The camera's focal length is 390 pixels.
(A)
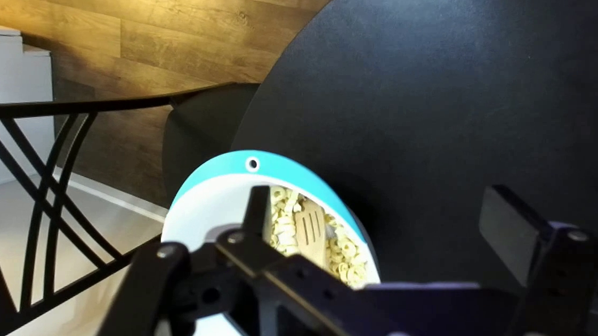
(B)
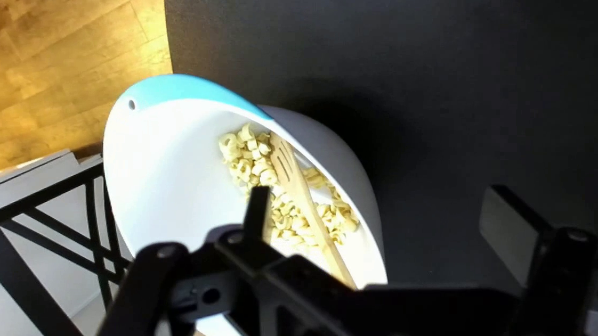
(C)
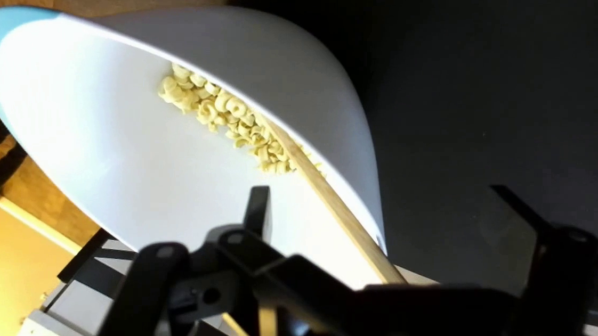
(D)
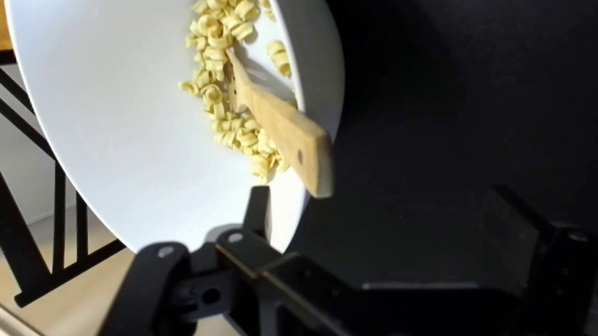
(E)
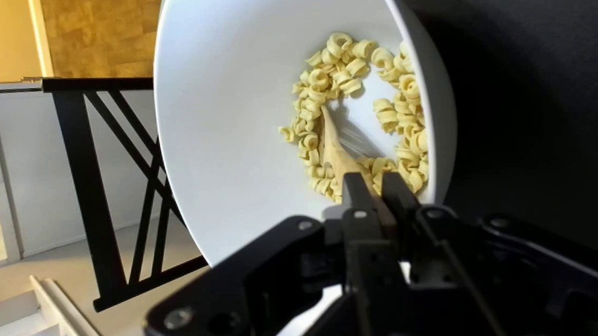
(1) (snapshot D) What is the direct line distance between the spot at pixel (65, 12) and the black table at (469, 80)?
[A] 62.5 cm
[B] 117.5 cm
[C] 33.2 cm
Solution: C
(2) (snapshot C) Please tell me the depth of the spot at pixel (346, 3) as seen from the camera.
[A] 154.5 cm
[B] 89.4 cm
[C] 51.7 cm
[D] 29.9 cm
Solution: D
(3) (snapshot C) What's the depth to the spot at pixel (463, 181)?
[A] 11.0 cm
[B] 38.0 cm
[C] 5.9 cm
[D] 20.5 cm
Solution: B
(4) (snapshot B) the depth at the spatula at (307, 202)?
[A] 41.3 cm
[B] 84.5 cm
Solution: A
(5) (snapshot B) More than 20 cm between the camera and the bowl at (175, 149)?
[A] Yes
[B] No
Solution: A
